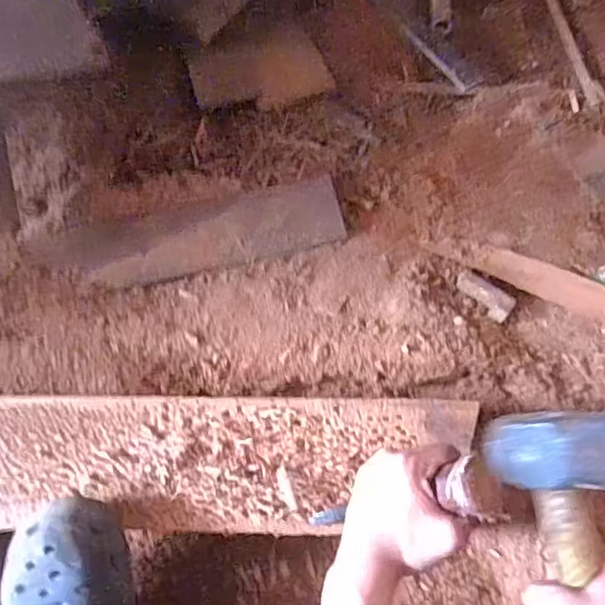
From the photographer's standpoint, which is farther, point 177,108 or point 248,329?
point 177,108

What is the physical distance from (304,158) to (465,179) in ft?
0.715

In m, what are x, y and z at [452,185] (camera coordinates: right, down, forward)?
(0.199, -0.155, 0.778)

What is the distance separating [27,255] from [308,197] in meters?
0.328

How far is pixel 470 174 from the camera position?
790mm

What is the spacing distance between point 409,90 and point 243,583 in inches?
26.15

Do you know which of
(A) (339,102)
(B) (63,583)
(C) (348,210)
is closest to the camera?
(B) (63,583)

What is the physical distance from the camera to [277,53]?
0.823m

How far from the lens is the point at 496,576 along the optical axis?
58.2 centimetres

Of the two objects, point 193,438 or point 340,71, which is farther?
point 340,71

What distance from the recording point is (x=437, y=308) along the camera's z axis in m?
0.683

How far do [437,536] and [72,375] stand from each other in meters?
0.409

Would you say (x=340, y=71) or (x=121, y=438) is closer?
(x=121, y=438)

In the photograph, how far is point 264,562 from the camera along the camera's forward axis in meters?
0.580

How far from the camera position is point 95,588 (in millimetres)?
490

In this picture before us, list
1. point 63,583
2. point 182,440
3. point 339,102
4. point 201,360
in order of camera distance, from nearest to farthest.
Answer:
point 63,583
point 182,440
point 201,360
point 339,102

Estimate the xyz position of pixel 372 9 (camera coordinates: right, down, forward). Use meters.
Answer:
(0.103, -0.428, 0.858)

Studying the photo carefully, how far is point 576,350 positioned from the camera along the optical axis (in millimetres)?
690

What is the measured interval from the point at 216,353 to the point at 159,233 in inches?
6.35

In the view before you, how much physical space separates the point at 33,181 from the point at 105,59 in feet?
0.634

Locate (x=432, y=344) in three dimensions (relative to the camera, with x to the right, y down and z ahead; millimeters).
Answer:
(144, 46, 652)

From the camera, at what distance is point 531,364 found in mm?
659

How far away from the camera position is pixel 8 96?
753 mm
